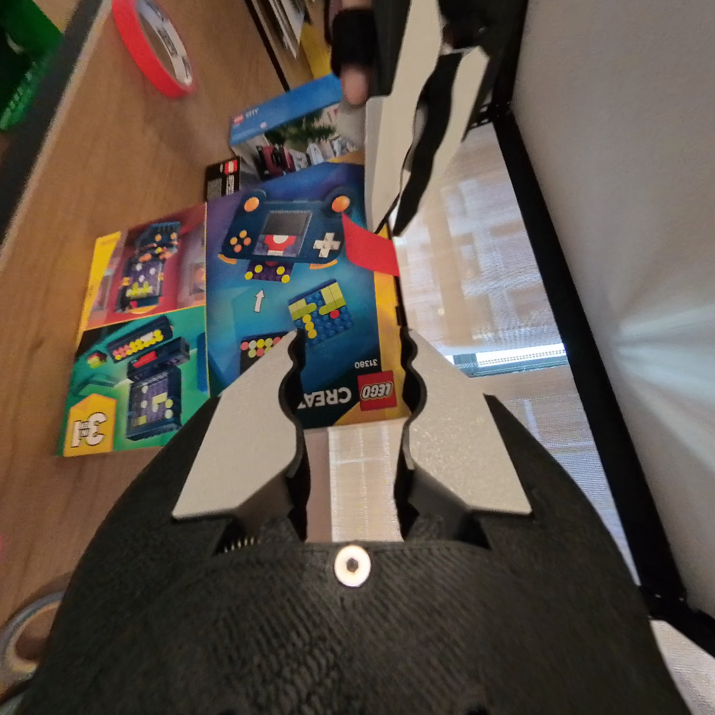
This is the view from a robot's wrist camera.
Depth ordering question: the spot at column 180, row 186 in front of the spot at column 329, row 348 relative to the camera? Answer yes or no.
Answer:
No
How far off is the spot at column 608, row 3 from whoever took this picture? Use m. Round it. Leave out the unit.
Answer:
0.43
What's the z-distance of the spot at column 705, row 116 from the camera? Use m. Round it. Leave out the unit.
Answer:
0.32
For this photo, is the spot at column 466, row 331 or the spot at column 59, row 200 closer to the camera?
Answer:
spot at column 59, row 200
